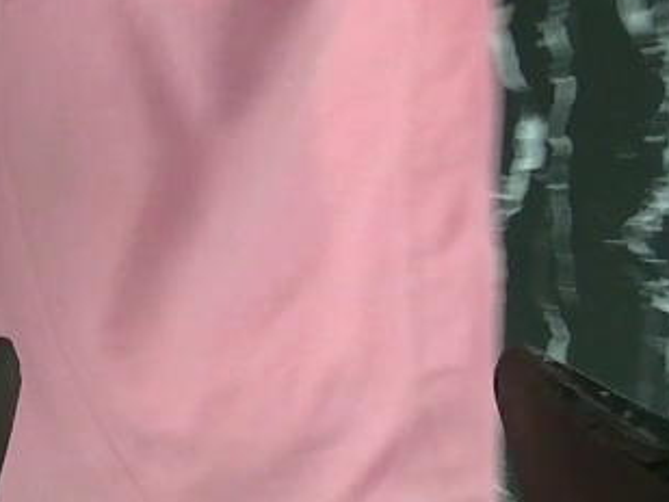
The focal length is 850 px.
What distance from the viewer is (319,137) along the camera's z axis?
256 mm

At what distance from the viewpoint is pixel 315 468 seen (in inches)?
10.29

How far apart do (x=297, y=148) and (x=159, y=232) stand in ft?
0.17

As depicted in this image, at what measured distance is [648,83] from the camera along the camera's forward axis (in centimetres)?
37.5

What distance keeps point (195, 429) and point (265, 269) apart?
1.96 inches

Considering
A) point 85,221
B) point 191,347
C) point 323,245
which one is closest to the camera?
point 85,221

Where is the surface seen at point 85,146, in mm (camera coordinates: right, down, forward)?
(-64, -27, 211)

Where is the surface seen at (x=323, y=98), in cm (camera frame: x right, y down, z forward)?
(-0.4, -4.6, 25.6)

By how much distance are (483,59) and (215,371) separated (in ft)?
0.49

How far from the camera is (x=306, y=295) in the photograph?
0.26 m

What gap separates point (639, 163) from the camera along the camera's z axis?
37.5 cm

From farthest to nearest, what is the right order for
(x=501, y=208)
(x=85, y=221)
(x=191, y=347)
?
(x=501, y=208)
(x=191, y=347)
(x=85, y=221)

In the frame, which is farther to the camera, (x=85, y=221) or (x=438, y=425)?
(x=438, y=425)

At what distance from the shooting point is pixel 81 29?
208mm

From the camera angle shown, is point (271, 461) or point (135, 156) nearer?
point (135, 156)

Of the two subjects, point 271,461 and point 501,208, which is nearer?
point 271,461

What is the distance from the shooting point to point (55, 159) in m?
0.21

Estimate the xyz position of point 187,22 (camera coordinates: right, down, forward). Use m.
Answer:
(-0.040, -0.062, 0.226)

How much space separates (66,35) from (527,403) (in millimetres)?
143

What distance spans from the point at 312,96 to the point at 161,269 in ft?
0.23

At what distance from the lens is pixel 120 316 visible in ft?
0.72

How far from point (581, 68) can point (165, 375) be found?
0.703ft

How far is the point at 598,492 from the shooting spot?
0.11 metres
